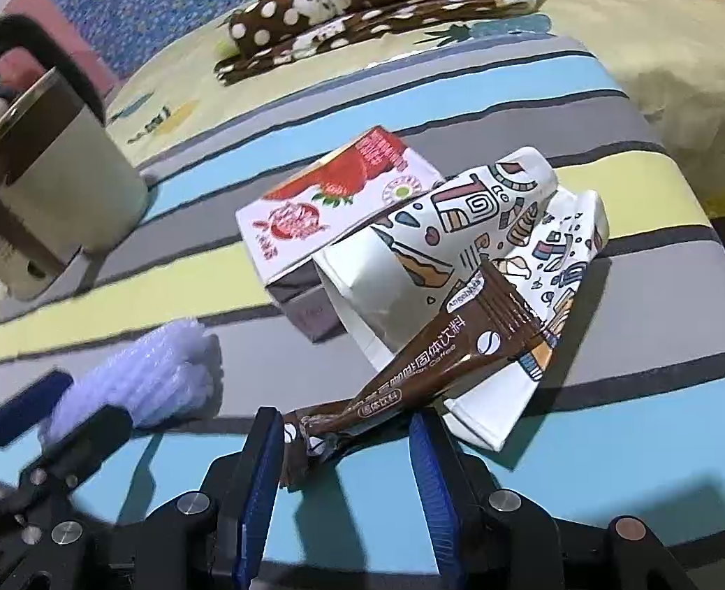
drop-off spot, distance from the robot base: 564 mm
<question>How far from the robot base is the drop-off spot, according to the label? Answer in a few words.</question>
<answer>564 mm</answer>
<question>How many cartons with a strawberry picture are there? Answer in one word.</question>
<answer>One</answer>
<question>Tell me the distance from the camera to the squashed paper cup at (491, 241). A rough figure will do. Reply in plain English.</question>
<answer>I'd say 128 millimetres.</answer>
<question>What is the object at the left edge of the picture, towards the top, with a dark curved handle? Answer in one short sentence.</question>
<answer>It is a cream and brown mug or jug.</answer>
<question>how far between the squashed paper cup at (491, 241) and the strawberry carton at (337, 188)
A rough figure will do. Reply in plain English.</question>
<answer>They're about 63 millimetres apart.</answer>
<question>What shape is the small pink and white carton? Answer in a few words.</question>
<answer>A rectangular box</answer>
